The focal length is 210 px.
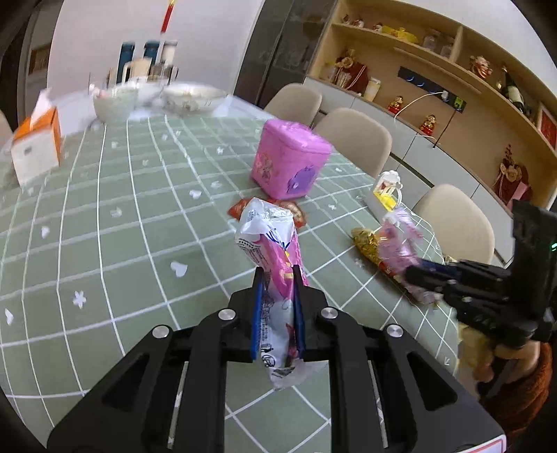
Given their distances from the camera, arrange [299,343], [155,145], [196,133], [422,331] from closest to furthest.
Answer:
1. [299,343]
2. [422,331]
3. [155,145]
4. [196,133]

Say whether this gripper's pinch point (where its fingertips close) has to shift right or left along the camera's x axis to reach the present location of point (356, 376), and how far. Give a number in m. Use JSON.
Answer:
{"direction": "right", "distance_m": 0.023}

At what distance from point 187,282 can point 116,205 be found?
0.129 m

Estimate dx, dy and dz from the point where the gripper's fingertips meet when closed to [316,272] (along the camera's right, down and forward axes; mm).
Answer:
(43, 18, 87)

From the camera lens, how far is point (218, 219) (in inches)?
9.04

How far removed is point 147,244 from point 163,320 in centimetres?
7.7

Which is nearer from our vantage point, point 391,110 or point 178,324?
point 178,324

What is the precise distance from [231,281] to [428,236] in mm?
419

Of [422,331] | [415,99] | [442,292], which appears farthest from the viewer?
[415,99]

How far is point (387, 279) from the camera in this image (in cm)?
24.3

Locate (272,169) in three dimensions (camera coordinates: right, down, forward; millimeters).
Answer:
(-4, -66, 265)

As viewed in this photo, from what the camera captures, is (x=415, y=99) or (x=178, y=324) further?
(x=415, y=99)

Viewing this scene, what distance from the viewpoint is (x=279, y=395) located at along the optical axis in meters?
0.116

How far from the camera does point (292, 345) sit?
8.7cm

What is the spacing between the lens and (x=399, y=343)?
0.056m

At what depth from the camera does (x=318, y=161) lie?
0.264 m

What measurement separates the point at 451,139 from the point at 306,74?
103.1cm

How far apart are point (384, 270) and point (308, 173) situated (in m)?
0.163

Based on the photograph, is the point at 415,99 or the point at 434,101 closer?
the point at 434,101

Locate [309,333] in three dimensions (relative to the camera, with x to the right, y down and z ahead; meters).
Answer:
(0.012, 0.041, 0.070)

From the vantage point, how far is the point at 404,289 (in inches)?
9.35

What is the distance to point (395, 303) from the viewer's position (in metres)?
0.215

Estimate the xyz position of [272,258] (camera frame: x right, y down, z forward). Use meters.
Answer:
(-0.002, 0.018, 0.106)

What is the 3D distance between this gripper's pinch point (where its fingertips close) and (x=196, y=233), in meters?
0.112

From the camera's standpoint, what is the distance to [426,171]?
857 mm

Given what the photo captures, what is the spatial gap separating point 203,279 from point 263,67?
1.853 metres

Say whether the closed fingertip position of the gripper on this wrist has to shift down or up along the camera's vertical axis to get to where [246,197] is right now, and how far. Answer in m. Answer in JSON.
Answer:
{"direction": "up", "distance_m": 0.067}
